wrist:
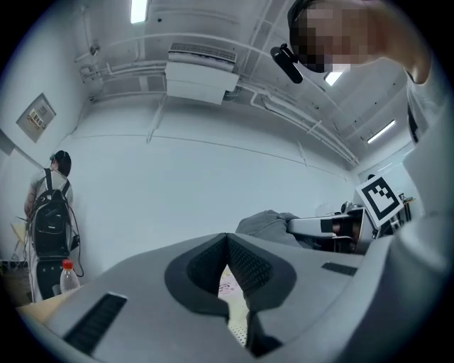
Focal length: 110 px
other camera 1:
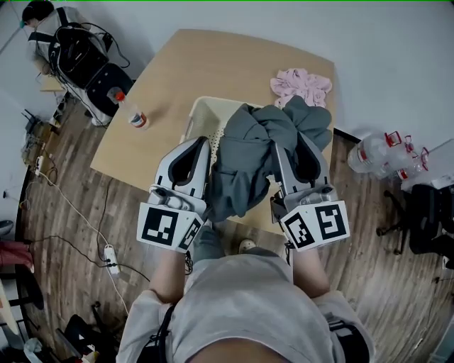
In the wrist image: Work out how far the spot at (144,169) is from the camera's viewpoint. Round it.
around 1.0 m

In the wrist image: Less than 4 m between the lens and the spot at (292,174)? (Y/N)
Y

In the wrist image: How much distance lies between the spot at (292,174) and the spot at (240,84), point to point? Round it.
around 1.6 m

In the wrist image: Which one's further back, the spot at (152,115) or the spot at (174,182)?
the spot at (152,115)

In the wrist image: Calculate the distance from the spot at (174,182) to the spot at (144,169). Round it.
around 0.4 m

